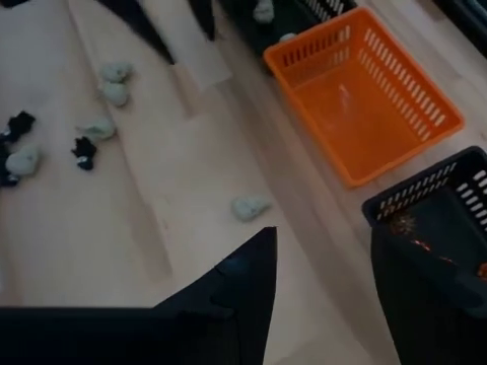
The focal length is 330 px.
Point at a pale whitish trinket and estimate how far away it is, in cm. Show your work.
Position in the image: (249, 206)
Edge pixels: (231, 208), (267, 208)
Size in the image = 267 - 231 = 36 px
True size ~ 3.2 cm
Depth = focal length * true size / size in the image = 330 * 3.2 / 36 = 29.3 cm
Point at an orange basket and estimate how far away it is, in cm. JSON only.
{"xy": [376, 113], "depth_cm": 33.7}
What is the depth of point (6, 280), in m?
0.289
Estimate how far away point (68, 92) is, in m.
0.356
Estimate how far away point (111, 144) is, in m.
0.334
